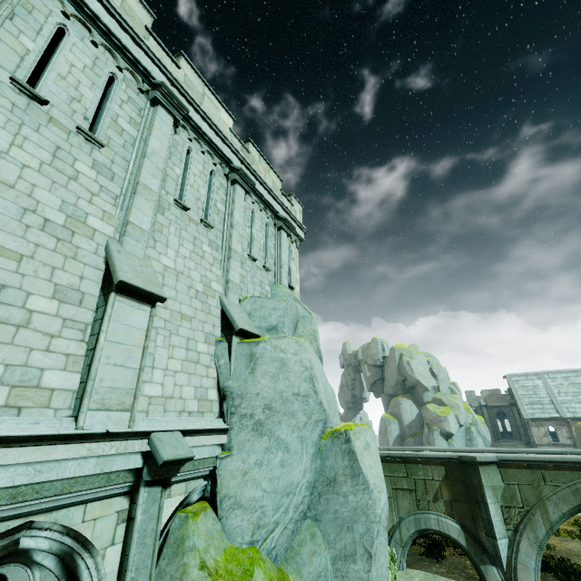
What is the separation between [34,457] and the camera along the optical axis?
362 centimetres

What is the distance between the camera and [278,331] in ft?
28.8

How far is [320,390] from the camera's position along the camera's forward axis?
25.8 feet

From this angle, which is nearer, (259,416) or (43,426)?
(43,426)

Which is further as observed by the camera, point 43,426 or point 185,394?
point 185,394

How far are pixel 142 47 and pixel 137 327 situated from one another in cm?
738

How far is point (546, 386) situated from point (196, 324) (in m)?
50.5

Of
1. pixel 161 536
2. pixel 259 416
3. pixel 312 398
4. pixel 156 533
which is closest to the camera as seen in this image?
pixel 156 533

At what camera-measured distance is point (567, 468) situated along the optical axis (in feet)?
40.0

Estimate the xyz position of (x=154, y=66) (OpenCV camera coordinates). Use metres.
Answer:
(-3.68, -6.06, 7.87)

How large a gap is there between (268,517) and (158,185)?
7876 millimetres

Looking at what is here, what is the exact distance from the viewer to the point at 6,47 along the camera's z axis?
5.00 metres

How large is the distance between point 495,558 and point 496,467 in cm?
351

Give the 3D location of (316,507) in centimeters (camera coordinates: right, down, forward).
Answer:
(60, 504, 676)

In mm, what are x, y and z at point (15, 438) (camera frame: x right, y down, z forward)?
(-3301, 1784, 3492)

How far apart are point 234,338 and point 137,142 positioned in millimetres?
5287

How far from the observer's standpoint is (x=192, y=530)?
5.28 metres

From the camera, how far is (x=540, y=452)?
15.1 metres

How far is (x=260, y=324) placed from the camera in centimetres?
878

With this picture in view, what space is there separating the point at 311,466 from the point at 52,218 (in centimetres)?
741

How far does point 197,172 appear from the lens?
28.9 feet

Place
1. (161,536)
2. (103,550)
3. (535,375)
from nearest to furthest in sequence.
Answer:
(103,550)
(161,536)
(535,375)

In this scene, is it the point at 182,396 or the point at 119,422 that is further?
the point at 182,396
